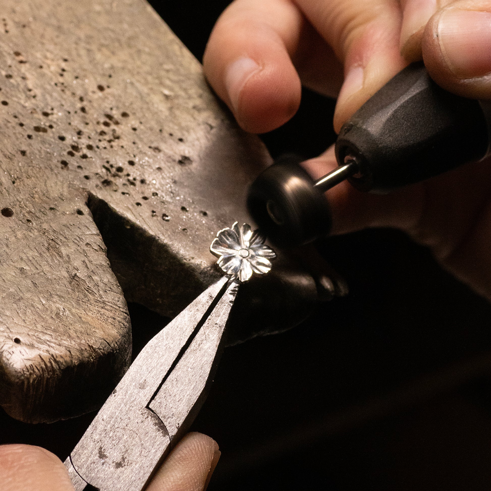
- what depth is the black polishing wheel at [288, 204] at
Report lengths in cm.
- 13.3 cm
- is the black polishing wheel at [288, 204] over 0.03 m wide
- Nope
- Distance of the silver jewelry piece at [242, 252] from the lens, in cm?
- 14.1 cm
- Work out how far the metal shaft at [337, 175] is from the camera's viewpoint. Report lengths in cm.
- 13.6 cm
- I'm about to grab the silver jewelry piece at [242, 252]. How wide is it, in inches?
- 0.5 in
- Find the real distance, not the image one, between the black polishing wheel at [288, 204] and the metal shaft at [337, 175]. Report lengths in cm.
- 1.1 cm
